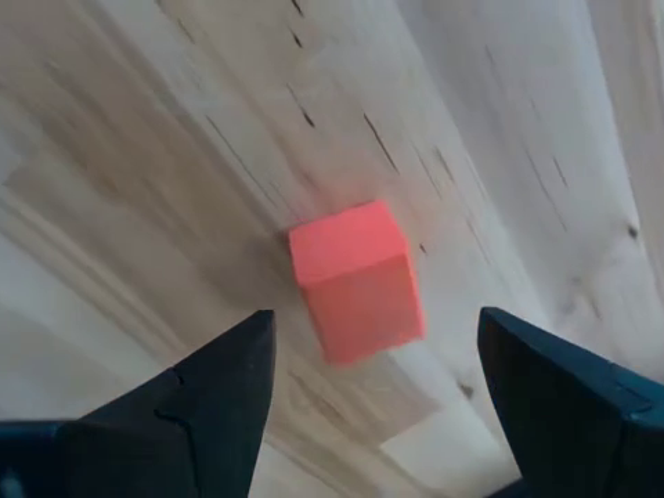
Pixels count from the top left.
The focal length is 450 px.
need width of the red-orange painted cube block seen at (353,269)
Approximately 30mm.
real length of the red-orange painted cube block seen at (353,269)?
Approximately 42mm.
